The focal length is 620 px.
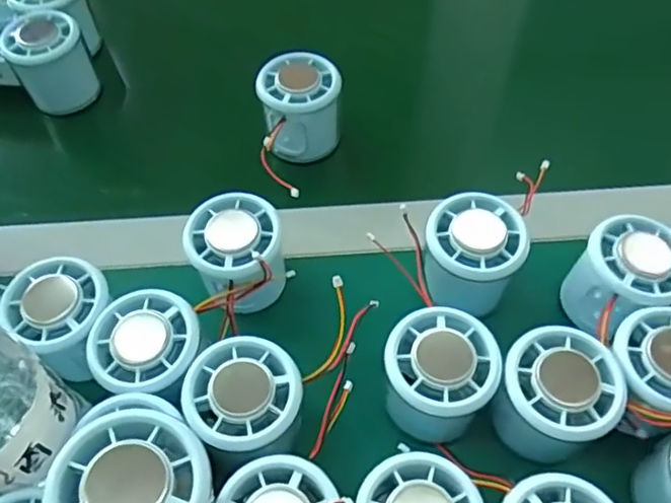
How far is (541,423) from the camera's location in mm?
295

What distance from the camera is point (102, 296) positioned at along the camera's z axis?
1.092 feet

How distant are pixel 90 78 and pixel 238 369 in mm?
307

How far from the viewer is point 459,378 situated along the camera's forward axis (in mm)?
302

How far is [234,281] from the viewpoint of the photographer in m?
0.351

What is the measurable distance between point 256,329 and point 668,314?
0.231m

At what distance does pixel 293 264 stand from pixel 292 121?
0.101 m

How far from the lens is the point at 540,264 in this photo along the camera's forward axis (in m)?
0.404

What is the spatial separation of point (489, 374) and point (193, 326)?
0.499ft

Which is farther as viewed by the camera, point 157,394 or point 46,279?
point 46,279

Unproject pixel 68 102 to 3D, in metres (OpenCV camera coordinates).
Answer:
(-0.212, -0.118, 0.488)

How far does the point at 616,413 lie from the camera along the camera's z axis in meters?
0.294

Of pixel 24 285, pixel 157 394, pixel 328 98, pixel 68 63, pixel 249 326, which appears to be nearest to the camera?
pixel 157 394

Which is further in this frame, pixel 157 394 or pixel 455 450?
pixel 455 450

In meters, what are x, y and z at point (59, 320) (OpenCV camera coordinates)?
(-0.145, 0.037, 0.324)

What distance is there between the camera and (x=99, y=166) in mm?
559

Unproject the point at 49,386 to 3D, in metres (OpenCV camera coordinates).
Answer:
(-0.128, 0.060, 0.275)

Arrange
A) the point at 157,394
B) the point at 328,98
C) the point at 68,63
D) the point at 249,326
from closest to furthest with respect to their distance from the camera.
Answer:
the point at 157,394, the point at 249,326, the point at 328,98, the point at 68,63

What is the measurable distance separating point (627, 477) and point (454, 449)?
0.092m

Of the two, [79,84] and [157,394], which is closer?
[157,394]

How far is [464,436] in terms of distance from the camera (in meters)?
0.342

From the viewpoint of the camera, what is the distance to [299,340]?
0.384m

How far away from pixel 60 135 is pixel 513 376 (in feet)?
1.350
